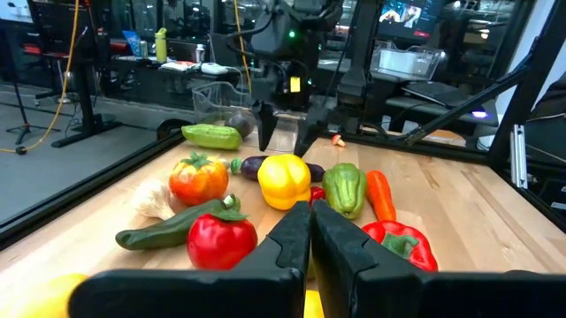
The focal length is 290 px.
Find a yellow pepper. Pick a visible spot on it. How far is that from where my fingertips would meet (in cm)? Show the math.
Where the fingertips would meet: at (312, 212), depth ≈ 11.0 cm
Yellow pepper: at (284, 173), depth ≈ 40.7 cm
Ahead = object depth − fingertip depth = 40.7 − 11.0 = 29.7 cm
Right of the fingertips ≈ -1.2 cm
Down from the fingertips ≈ -0.3 cm
Straight-line distance = √(ahead² + right² + down²) = √(29.7² + (-1.2)² + (-0.3)²) = 29.7 cm
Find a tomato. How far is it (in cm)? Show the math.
Position in the image: (199, 173)
Opposite edges: (169, 179), (227, 179)
Size in the image = 227 − 169 = 58 px
Real size ≈ 8.0 cm
Distance from the camera = focal length × real size / size in the image = 290 × 8.0 / 58 = 40.0 cm
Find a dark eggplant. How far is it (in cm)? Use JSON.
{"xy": [246, 167], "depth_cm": 49.2}
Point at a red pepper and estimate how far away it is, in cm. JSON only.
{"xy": [400, 238], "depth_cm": 26.8}
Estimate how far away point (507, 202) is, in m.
0.532
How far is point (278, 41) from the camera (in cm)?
39.8
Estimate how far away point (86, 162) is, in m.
2.266
